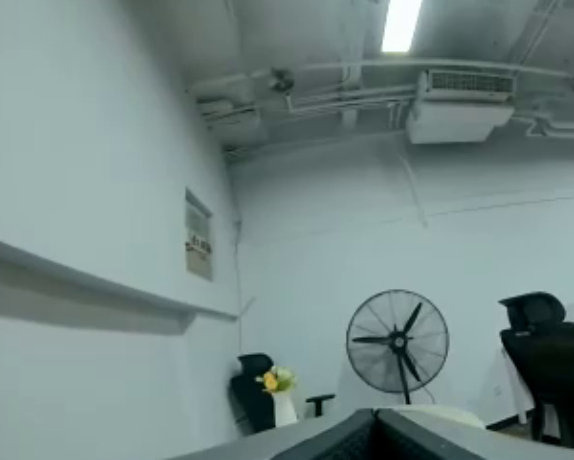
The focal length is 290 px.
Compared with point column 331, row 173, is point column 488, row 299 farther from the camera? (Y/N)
N

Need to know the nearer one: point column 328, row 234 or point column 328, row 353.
point column 328, row 353

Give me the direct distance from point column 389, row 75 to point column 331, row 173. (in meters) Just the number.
1.16

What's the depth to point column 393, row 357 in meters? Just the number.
2.03

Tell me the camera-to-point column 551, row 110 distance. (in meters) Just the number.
2.46

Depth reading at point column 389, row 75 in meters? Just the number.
2.63

